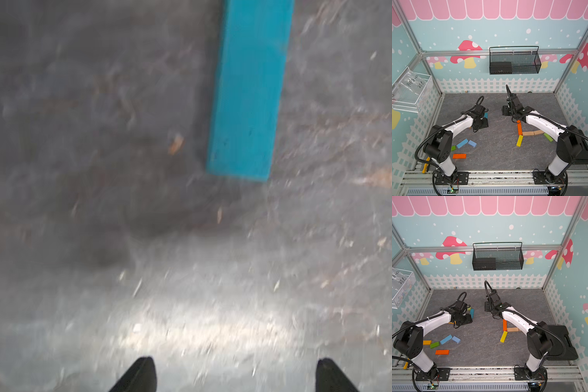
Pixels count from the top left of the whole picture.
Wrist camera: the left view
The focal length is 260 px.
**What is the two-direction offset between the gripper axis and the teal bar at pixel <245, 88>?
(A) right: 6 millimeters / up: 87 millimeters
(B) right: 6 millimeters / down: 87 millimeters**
A

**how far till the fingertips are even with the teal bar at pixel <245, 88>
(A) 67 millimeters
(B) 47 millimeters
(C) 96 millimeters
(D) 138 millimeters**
A

